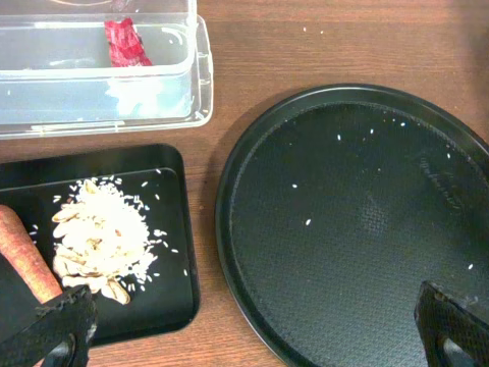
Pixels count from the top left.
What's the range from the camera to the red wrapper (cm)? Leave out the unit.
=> 42.0
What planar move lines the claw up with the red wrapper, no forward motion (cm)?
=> left 17.0 / up 4.1
